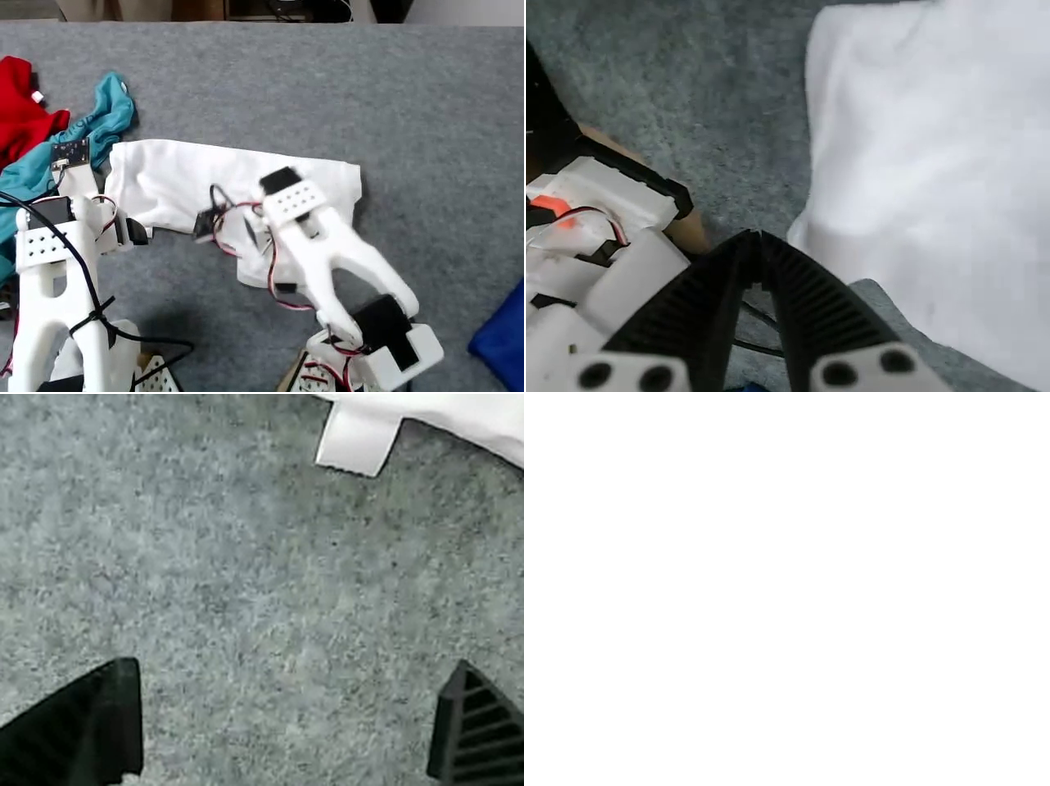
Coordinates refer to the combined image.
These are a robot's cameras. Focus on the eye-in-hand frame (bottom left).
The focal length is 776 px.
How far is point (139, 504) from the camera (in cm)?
17.7
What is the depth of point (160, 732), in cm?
19.4
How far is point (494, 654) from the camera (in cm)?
18.6
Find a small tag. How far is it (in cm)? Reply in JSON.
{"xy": [357, 439], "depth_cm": 17.1}
